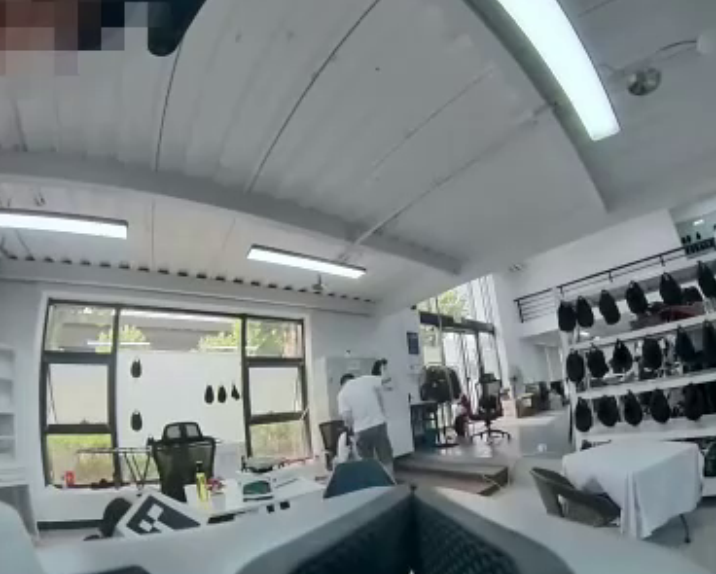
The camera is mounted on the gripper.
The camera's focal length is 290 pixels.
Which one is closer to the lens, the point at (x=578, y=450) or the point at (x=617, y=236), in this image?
The point at (x=578, y=450).
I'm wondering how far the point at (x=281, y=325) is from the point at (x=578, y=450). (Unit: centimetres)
421 cm.
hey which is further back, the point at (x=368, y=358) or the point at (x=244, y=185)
The point at (x=368, y=358).
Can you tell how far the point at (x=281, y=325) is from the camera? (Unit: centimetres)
459 cm.
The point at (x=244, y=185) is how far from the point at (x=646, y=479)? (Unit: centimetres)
331 cm.
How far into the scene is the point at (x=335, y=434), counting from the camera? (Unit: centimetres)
347 cm.
